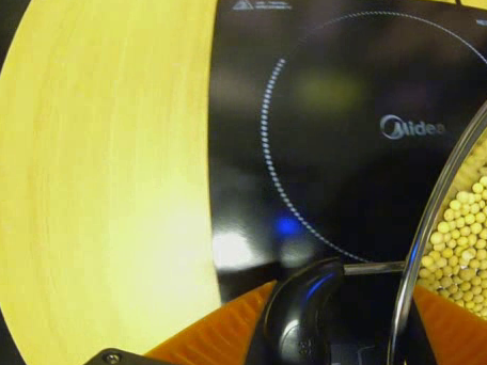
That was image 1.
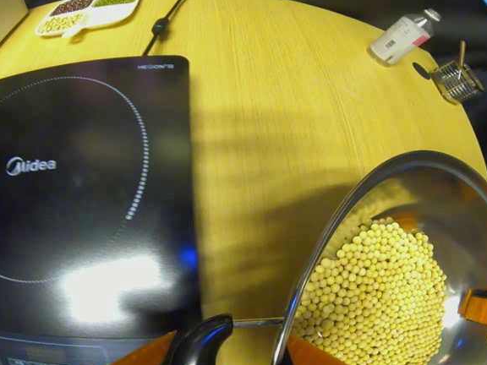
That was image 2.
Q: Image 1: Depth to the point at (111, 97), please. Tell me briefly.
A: Roughly 0.259 m from the viewpoint.
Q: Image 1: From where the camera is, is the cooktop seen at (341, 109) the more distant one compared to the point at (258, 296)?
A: yes
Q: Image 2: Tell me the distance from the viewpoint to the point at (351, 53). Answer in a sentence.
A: I'd say 0.387 m.
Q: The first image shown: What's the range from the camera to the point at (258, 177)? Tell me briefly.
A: Depth: 0.206 m.
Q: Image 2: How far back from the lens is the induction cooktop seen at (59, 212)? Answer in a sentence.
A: Its depth is about 0.170 m.
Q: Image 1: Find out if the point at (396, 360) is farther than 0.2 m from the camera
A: no
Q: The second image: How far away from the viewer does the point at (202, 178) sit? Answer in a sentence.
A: The depth is 0.255 m.
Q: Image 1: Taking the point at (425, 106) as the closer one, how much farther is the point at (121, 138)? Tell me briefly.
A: by 0.051 m
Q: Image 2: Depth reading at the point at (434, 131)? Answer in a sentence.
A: It's about 0.386 m away.
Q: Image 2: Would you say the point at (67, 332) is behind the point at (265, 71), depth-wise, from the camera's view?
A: no
